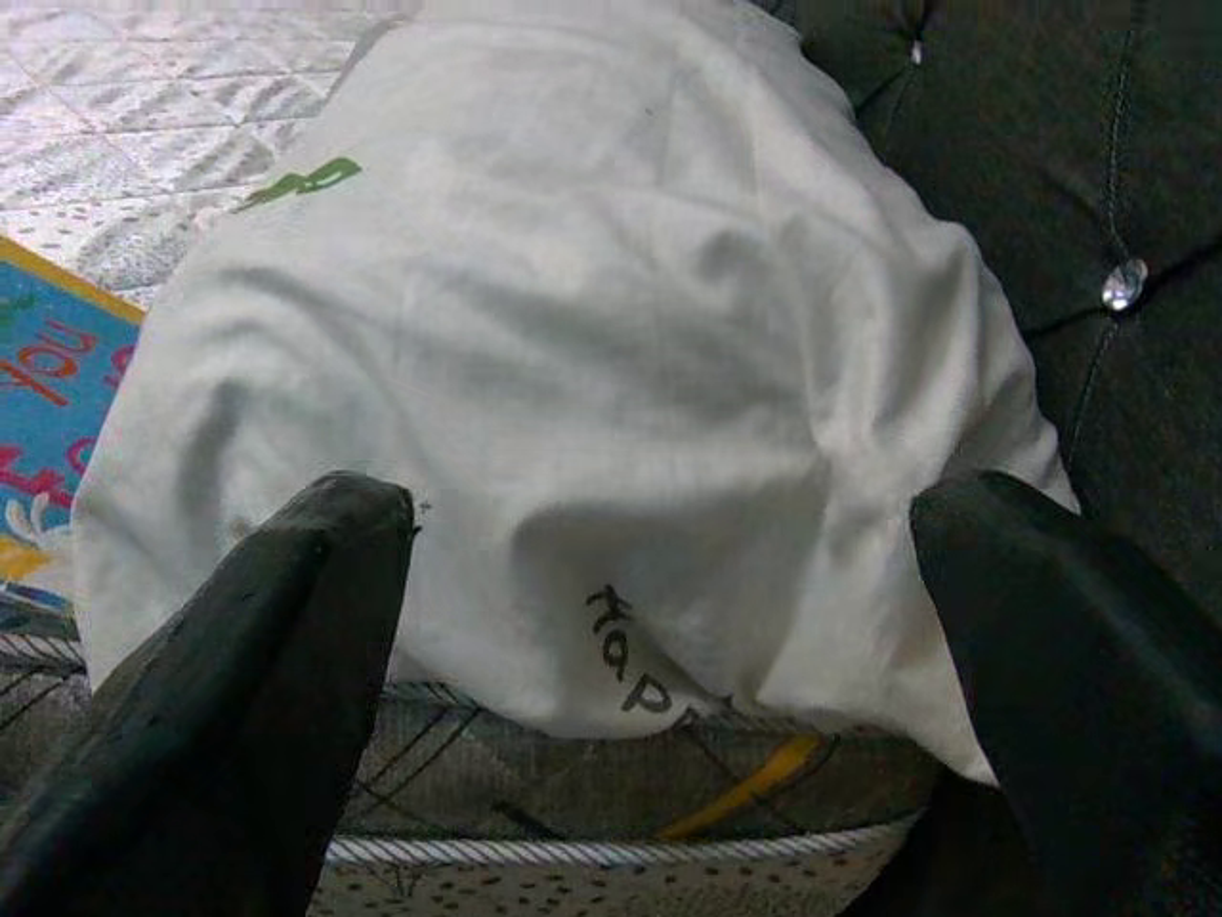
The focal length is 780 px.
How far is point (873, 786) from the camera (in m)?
0.313
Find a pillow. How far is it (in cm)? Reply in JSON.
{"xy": [571, 342], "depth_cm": 22.7}
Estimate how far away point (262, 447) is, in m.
0.239
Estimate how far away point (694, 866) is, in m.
0.315
